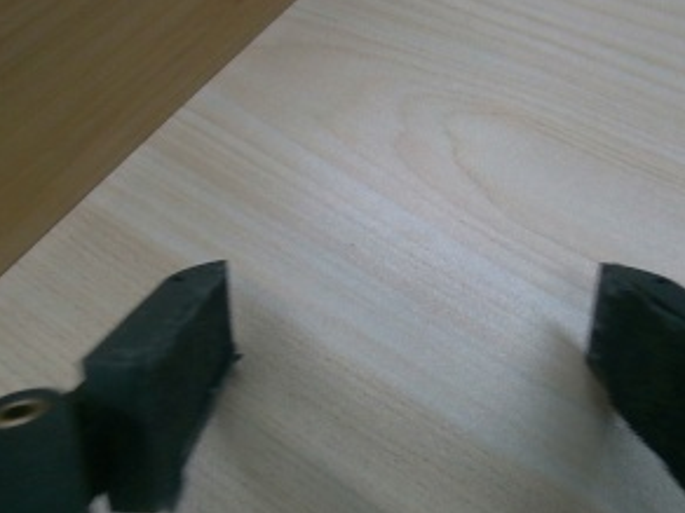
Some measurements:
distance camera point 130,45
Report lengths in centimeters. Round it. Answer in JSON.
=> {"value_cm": 12}
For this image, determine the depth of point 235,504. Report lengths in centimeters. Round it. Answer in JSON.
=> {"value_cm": 9}
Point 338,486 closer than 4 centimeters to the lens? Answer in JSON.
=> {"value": false}
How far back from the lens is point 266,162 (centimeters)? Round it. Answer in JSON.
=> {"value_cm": 13}
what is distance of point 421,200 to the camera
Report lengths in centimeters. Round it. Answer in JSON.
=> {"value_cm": 12}
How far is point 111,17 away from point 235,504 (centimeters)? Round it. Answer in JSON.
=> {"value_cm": 10}
